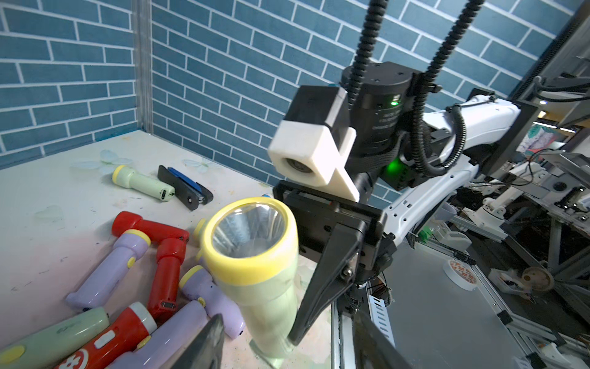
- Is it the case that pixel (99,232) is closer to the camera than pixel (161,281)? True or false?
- false
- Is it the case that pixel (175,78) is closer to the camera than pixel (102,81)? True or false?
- false
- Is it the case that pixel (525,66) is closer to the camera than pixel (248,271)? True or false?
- false
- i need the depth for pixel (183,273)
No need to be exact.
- 37 centimeters
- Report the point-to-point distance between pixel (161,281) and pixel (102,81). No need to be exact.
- 59 centimeters
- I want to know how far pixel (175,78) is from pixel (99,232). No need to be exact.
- 50 centimeters
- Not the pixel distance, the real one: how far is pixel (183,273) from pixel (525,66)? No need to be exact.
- 87 centimeters
